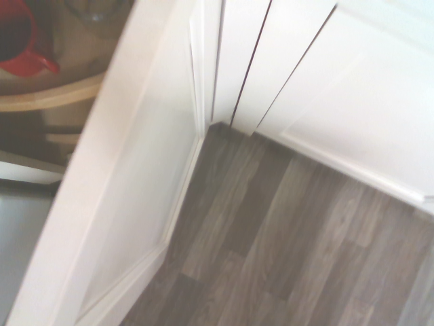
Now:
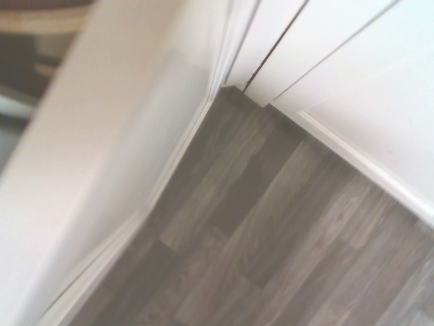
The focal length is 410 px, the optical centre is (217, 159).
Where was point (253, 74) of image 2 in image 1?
[235, 108]
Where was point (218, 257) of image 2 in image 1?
[239, 279]
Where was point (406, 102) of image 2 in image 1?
[357, 103]
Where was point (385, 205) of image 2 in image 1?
[381, 201]
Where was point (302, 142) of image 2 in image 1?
[292, 160]
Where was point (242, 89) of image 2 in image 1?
[229, 123]
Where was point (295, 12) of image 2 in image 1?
[249, 52]
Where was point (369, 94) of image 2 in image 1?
[327, 103]
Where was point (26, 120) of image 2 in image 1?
[46, 187]
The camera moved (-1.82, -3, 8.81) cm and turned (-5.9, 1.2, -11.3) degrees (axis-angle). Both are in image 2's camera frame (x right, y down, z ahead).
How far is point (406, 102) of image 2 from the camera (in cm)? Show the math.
Match in image 1: (357, 103)
Lens distortion: small
With the camera's turn undone = (357, 103) rotated by (5.9, -1.2, 11.3) degrees = (362, 88)
Parallax in x = 362 − 406 = -44 px
Pixels from centre = 362 − 217 = 145 px
Depth = (focal length × move right − pixels from centre × move ahead) ÷ parallax = (410 × (-1.82) − 145 × 8.81) ÷ (-44) = (-746.2 − 1277.45) ÷ (-44) = -2023.65 ÷ (-44) = 46.0 cm
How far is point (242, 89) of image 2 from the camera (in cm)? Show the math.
Match in image 1: (229, 123)
Lens distortion: small
With the camera's turn undone = (229, 123) rotated by (5.9, -1.2, 11.3) degrees = (232, 82)
Parallax in x = 232 − 242 = -10 px
Pixels from centre = 232 − 217 = 15 px
Depth = (focal length × move right − pixels from centre × move ahead) ÷ parallax = (410 × (-1.82) − 15 × 8.81) ÷ (-10) = (-746.2 − 132.15) ÷ (-10) = -878.35 ÷ (-10) = 87.8 cm
